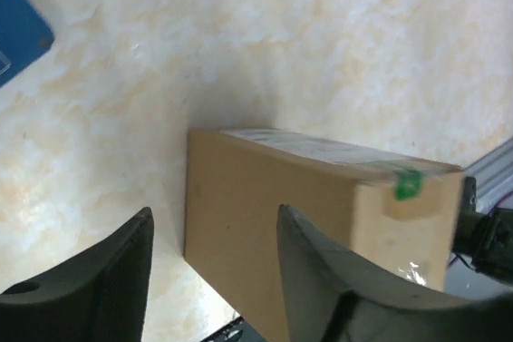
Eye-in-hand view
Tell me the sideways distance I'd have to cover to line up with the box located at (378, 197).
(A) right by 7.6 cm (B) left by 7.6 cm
A

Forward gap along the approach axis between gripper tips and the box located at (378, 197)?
2.6 cm

